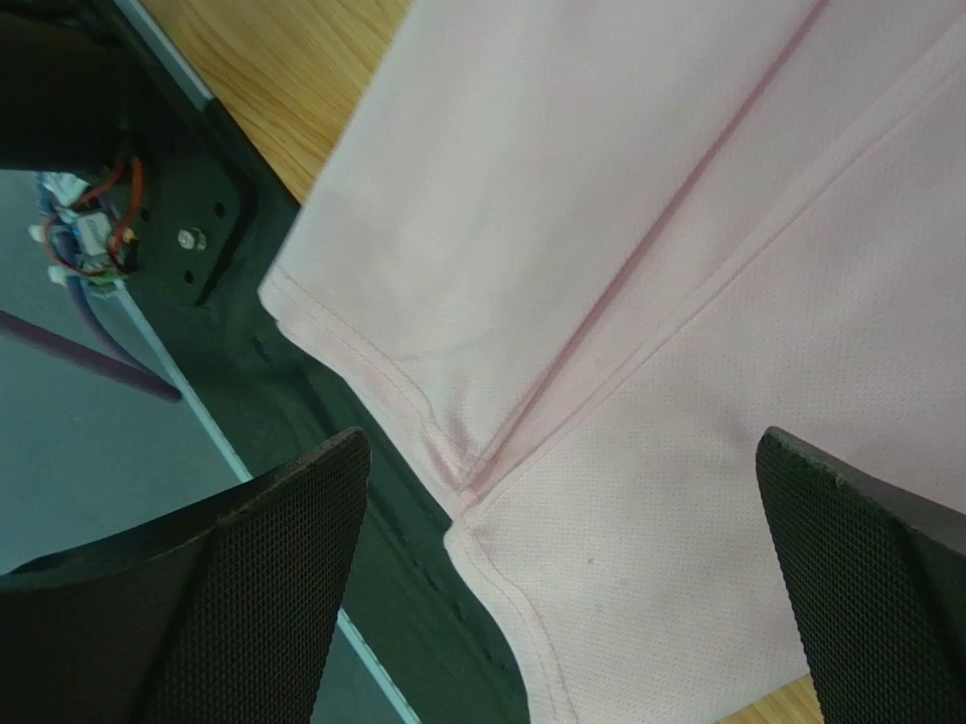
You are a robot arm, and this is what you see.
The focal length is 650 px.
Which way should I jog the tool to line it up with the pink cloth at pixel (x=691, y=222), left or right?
Right
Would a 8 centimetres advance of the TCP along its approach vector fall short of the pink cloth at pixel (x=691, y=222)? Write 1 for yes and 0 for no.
0
